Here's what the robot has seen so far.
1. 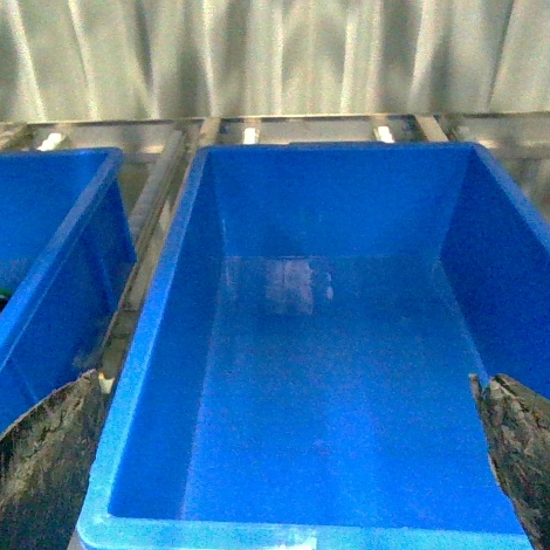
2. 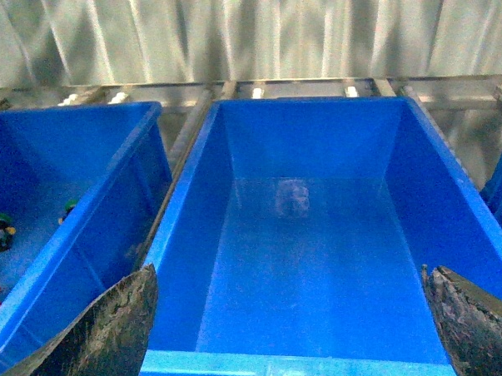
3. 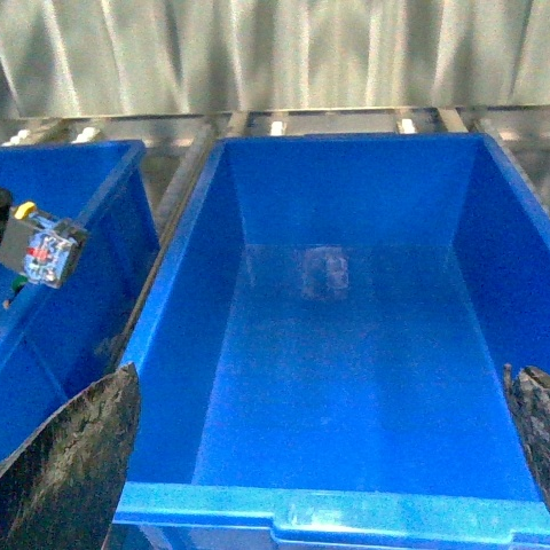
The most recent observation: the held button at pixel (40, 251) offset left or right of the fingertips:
Left: 13.6 cm
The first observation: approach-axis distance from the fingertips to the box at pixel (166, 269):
29.9 cm
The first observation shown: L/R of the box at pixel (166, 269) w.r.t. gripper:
Left
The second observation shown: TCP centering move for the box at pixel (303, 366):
Right: 2.1 cm and down: 14.4 cm
